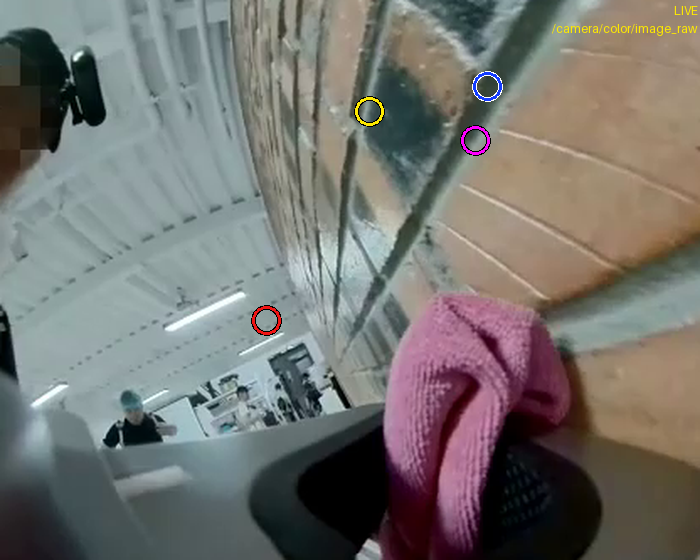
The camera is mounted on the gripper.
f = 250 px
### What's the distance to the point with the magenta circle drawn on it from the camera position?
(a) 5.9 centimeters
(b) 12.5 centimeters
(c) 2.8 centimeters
(a)

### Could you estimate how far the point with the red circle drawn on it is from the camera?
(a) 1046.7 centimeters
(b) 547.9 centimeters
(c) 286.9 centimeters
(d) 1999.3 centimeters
(b)

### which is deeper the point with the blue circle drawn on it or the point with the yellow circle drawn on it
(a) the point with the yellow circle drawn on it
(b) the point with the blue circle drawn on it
(a)

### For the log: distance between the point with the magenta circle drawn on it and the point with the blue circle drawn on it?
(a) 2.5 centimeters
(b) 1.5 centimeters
(b)

